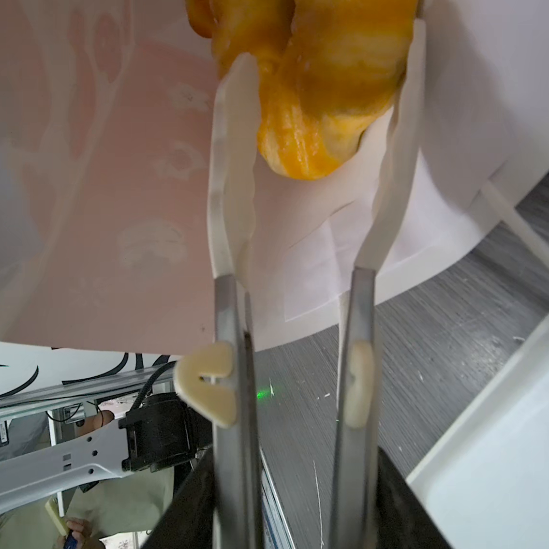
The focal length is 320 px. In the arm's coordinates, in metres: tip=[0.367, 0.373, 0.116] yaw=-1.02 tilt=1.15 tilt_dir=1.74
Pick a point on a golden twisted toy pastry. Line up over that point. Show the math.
Golden twisted toy pastry: at (327, 36)
Going straight down, the gripper lands at: (477, 397)
Gap right in the image: about -0.033 m
Gap up in the image: about 0.131 m
Image right, in the arm's axes = (cos(yaw), sin(yaw)) = (cos(-1.02), sin(-1.02)) = (0.523, -0.852)
Image up, in the arm's axes = (-sin(yaw), cos(yaw)) = (0.852, 0.523)
Move = gap right * image right + gap up * image up = -0.033 * (0.523, -0.852) + 0.131 * (0.852, 0.523) = (0.094, 0.097) m
Goal = tip + move = (0.367, 0.373) + (0.094, 0.097) = (0.461, 0.470) m
Length of the move = sqrt(0.094^2 + 0.097^2) = 0.135 m
Lined up to begin with (within 0.02 m)? 0.135 >= 0.02, so no
